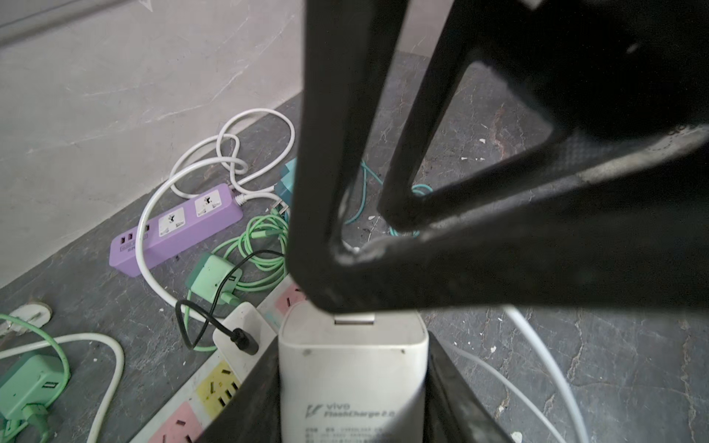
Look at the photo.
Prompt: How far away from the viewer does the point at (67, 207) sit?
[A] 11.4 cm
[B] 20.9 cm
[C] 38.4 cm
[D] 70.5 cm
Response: [C]

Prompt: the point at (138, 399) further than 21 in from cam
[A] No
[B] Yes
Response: [A]

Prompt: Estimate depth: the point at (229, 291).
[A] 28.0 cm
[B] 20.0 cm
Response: [A]

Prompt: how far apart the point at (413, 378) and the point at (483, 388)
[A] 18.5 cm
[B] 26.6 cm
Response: [A]

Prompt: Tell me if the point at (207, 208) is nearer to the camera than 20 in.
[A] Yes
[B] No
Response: [A]

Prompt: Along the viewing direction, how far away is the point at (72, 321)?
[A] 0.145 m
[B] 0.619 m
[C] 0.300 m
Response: [C]

